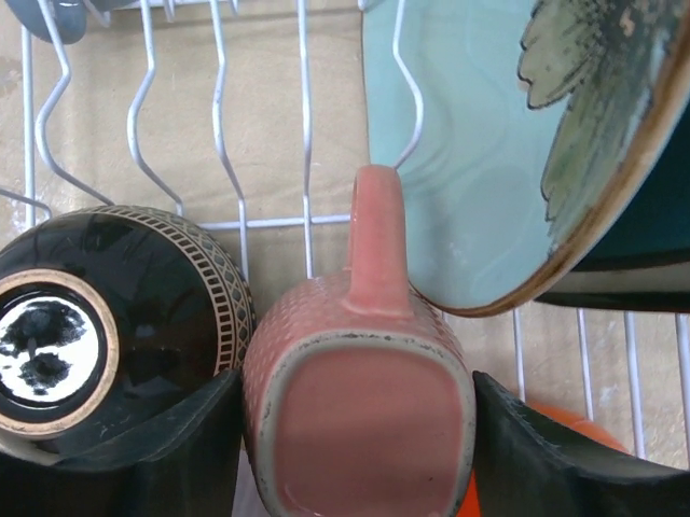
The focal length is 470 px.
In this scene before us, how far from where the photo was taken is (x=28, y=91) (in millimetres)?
254

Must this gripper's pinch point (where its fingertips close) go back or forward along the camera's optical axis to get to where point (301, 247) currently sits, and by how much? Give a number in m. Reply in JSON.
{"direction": "forward", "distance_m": 0.092}

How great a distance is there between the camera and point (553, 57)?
0.338 feet

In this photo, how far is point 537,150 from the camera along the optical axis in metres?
0.109

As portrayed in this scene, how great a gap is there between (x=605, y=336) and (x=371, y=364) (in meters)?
0.175

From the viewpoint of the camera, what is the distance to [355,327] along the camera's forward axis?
103 mm

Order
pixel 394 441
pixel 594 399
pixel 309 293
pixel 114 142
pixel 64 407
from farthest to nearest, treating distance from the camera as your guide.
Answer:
pixel 114 142 > pixel 594 399 > pixel 64 407 > pixel 309 293 > pixel 394 441

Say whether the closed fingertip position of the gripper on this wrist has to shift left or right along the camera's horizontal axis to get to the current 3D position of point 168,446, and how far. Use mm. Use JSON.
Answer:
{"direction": "left", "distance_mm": 35}

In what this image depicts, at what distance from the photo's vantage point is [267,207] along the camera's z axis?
0.240 m

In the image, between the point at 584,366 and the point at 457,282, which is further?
the point at 584,366

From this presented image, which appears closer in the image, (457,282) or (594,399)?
(457,282)

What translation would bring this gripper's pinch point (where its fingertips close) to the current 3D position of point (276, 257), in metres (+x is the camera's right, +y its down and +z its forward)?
(-0.039, -0.038, 0.092)

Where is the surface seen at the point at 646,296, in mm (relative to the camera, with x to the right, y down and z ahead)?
(96, 12, 143)

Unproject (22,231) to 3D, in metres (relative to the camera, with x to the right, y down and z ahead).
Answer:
(-0.167, -0.014, 0.249)

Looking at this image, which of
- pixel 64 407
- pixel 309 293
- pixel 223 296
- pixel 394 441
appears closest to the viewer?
pixel 394 441

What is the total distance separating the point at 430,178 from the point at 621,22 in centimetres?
8.7

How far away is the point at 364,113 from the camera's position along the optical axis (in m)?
0.239

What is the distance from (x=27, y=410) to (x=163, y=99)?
16.3cm

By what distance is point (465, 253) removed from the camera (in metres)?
0.131

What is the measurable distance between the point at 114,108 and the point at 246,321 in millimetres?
144

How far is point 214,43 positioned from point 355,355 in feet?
0.691

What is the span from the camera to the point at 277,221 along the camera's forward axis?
0.783 feet

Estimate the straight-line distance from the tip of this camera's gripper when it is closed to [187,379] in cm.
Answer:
6.3

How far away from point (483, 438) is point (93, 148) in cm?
23.7

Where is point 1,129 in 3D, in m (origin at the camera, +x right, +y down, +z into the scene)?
(-0.181, -0.068, 0.254)

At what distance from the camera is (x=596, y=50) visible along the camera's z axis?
84 mm

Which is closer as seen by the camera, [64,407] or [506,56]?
[506,56]
